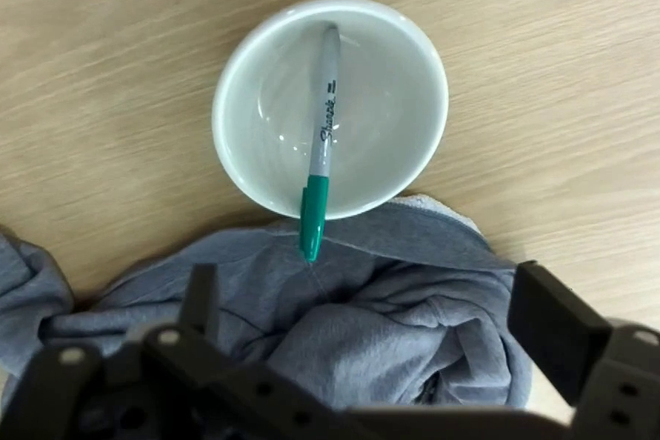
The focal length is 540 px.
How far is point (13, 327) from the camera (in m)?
0.378
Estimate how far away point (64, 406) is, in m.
0.093
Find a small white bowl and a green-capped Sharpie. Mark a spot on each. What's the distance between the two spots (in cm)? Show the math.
Small white bowl: pixel (375, 118), depth ≈ 35.5 cm
Green-capped Sharpie: pixel (322, 148), depth ≈ 32.6 cm
Gap across the image ≈ 4.4 cm
Depth gap = 35.5 - 32.6 = 2.9 cm
Distance = √(gap across the image² + depth gap²) = √(4.4² + 2.9²) = 5.3 cm
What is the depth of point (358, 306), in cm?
40.5
